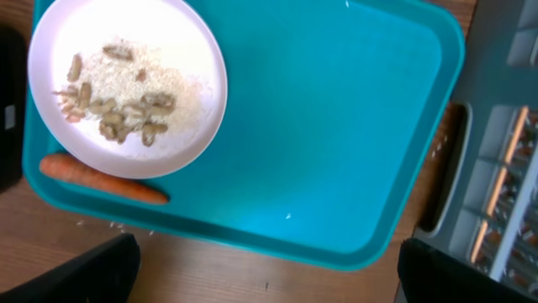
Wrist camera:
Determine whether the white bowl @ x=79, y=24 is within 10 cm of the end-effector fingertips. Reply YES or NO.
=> NO.
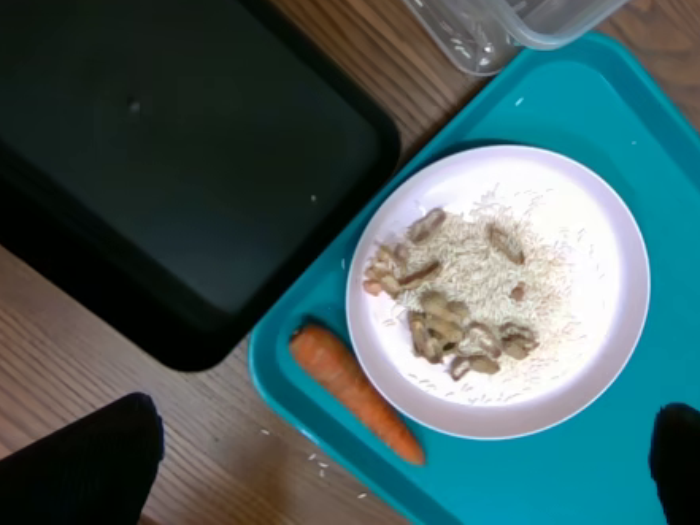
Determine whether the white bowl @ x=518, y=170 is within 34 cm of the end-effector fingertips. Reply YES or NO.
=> YES.
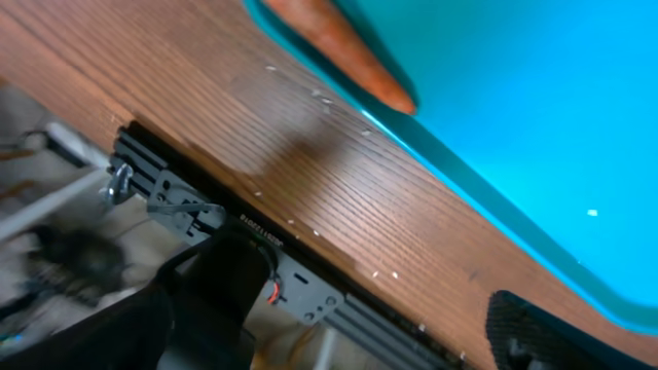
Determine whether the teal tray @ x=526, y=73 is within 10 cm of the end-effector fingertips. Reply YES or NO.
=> NO.
